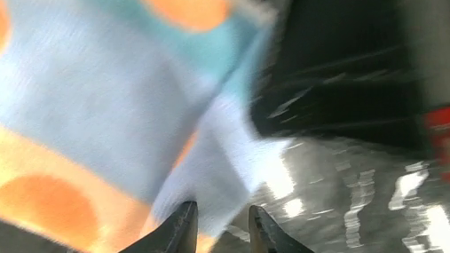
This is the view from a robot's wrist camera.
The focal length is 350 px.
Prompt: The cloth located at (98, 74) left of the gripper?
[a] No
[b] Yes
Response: [b]

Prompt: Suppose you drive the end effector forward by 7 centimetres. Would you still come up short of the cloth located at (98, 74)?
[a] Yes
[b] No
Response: [b]

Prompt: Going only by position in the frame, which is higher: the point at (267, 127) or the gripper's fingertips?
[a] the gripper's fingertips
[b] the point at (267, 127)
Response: [b]

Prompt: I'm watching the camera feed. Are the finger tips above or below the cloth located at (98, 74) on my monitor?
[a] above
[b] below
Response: [b]

